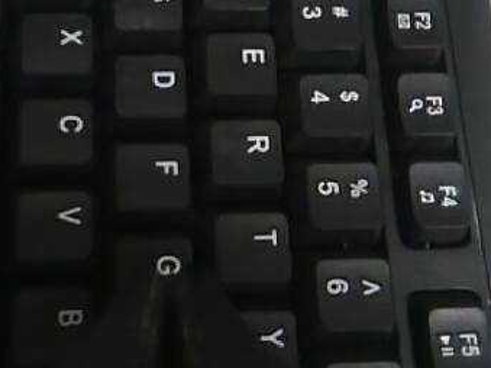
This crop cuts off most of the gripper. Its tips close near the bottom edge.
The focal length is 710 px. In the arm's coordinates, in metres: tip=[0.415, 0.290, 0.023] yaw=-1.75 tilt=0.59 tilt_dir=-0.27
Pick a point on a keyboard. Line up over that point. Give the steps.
Keyboard: pixel (125, 58)
Spot straight below the gripper: (161, 352)
Offset right in the image ≈ -0.008 m
Offset up in the image ≈ 0.057 m
Image right, in the arm's axes = (cos(yaw), sin(yaw)) = (cos(-1.75), sin(-1.75)) = (-0.178, -0.984)
Image up, in the arm's axes = (-sin(yaw), cos(yaw)) = (0.984, -0.178)
Move = offset right × image right + offset up × image up = -0.008 × (-0.178, -0.984) + 0.057 × (0.984, -0.178) = (0.058, -0.002) m
Goal = tip + move = (0.415, 0.290) + (0.058, -0.002) = (0.473, 0.288) m
Length of the move = √(0.058² + (-0.002)²) = 0.058 m
Already lined up (within 0.02 m)? 0.058 ≥ 0.02, so no
